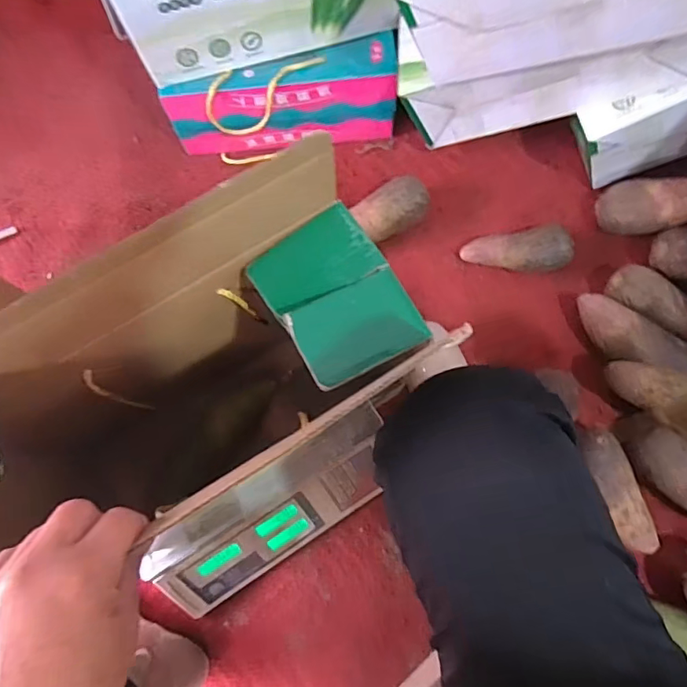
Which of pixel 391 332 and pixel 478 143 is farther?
pixel 478 143

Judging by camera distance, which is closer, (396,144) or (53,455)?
(53,455)

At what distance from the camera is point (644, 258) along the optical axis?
0.751 meters

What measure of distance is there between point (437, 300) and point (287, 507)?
372mm

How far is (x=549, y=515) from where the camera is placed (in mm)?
293

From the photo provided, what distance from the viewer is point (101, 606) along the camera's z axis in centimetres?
21.9

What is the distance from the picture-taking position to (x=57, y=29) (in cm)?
91.3

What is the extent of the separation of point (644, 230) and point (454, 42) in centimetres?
38.2

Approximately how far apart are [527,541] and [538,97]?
61.0 cm

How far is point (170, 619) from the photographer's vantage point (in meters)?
0.639

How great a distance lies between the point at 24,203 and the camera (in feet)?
2.691

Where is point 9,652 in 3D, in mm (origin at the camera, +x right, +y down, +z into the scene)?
(-134, 124, 201)

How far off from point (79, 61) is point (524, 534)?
1043mm

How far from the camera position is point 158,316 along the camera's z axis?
1.318 ft

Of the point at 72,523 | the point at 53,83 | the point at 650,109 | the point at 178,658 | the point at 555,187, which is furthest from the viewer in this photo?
the point at 53,83

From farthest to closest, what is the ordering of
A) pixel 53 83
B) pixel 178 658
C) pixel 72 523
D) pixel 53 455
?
pixel 53 83 → pixel 178 658 → pixel 53 455 → pixel 72 523

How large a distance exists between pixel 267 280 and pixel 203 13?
1.443ft

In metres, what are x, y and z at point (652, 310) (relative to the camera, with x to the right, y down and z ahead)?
(0.429, -0.045, 0.694)

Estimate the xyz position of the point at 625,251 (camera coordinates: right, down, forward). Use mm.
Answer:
(428, -140, 759)

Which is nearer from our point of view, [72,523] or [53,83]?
[72,523]

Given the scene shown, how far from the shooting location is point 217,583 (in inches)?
24.74

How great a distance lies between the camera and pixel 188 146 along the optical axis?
31.45 inches

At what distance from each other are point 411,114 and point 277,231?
0.440 metres
